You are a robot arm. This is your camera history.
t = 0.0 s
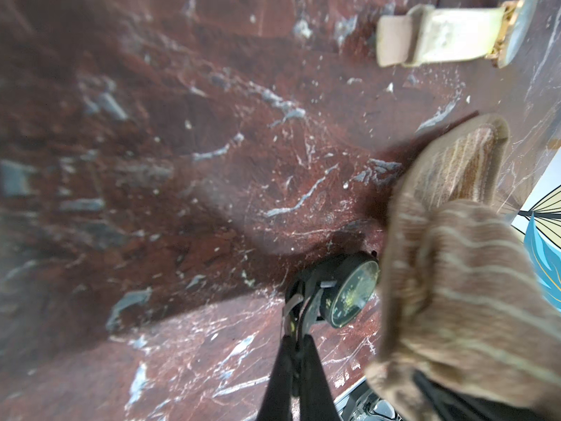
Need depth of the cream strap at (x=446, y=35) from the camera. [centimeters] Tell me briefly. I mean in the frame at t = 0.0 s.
7.8 centimetres.
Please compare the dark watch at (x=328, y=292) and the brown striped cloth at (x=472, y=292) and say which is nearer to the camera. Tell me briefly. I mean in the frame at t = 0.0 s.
The brown striped cloth, it seems.
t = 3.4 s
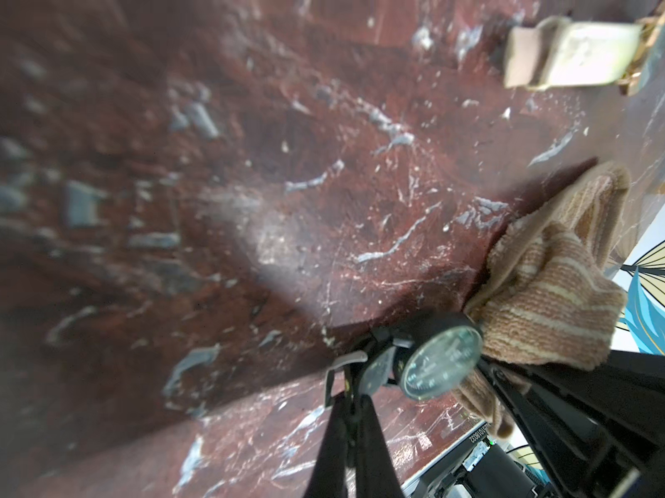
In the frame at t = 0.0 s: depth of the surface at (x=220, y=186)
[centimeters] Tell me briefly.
About 7.7 centimetres.
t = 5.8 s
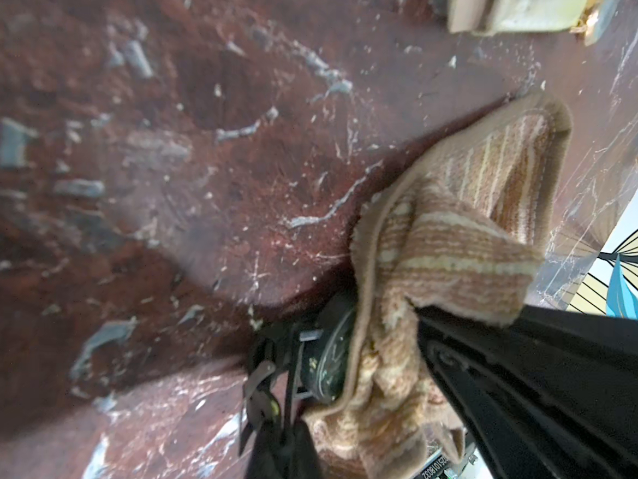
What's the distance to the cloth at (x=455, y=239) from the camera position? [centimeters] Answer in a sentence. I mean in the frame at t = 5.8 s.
The depth is 10.7 centimetres.
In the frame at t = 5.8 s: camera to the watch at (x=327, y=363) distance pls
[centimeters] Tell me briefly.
Approximately 11.5 centimetres.
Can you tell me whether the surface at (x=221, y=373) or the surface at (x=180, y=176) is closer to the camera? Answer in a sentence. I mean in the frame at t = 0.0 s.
It's the surface at (x=180, y=176).
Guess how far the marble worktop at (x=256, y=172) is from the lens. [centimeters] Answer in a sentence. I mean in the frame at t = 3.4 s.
The marble worktop at (x=256, y=172) sits about 6.1 centimetres away.
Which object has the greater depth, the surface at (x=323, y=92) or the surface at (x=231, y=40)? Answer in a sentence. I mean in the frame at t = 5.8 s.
The surface at (x=323, y=92) is further away.
